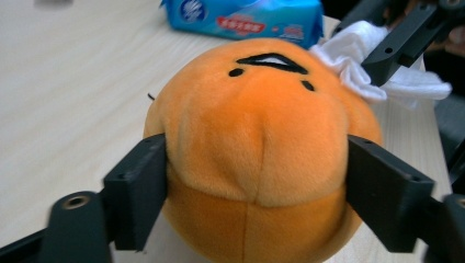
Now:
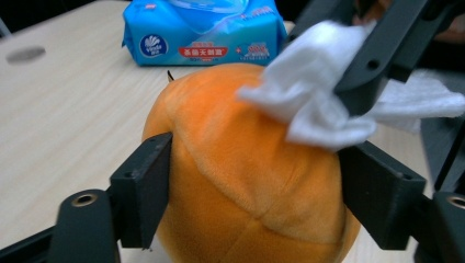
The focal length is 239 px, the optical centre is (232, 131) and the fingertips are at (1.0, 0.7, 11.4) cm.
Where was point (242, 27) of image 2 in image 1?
[284, 7]
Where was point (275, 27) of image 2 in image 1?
[315, 13]
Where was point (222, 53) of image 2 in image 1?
[258, 29]
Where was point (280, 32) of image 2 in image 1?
[317, 20]
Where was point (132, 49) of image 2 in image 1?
[169, 11]
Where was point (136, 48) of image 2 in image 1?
[174, 11]
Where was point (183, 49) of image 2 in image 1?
[221, 19]
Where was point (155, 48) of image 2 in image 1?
[193, 14]
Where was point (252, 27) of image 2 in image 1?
[294, 9]
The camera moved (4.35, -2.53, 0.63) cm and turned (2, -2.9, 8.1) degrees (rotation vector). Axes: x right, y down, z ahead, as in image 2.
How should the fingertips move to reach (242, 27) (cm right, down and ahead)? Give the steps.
Match in image 1: (284, 7)
Lens distortion: small
Without the rotation = (284, 7) rotated by (-2, 2.9, -8.1) degrees = (278, 9)
Disparity in x = 278 − 242 = 36 px
Pixels from centre = 278 − 232 = 46 px
Depth = (focal length × move right − pixels from centre × move ahead) ÷ disparity = (239 × 4.35 − 46 × 0.63) ÷ 36 = (1039.65 − 28.98) ÷ 36 = 1010.67 ÷ 36 = 28.1 cm
Right of the camera = (x − centre x) × depth ÷ focal length = (242 − 232) × 28.1 ÷ 239 = 1.2 cm
Down from the camera = (y − centre y) × depth ÷ focal length = (27 − 131) × 28.1 ÷ 239 = -12.2 cm
Offset = (right, down, depth) − fingertips = (1.2, -12.2, 28.1) − (1.0, 0.7, 11.4) = (0.2, -12.9, 16.7) cm
Would the fingertips close on that exact spot? no
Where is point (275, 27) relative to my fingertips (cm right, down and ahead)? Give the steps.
Match in image 1: (315, 13)
Lens distortion: small
Without the rotation = (315, 13) rotated by (-2, 2.9, -8.1) degrees = (310, 10)
Disparity in x = 310 − 275 = 35 px
Pixels from centre = 310 − 232 = 78 px
Depth = (focal length × move right − pixels from centre × move ahead) ÷ disparity = (239 × 4.35 − 78 × 0.63) ÷ 35 = (1039.65 − 49.14) ÷ 35 = 990.51 ÷ 35 = 28.3 cm
Right of the camera = (x − centre x) × depth ÷ focal length = (275 − 232) × 28.3 ÷ 239 = 5.1 cm
Down from the camera = (y − centre y) × depth ÷ focal length = (27 − 131) × 28.3 ÷ 239 = -12.3 cm
Offset = (right, down, depth) − fingertips = (5.1, -12.3, 28.3) − (1.0, 0.7, 11.4) = (4.1, -13.0, 16.9) cm
Would the fingertips close on that exact spot? no
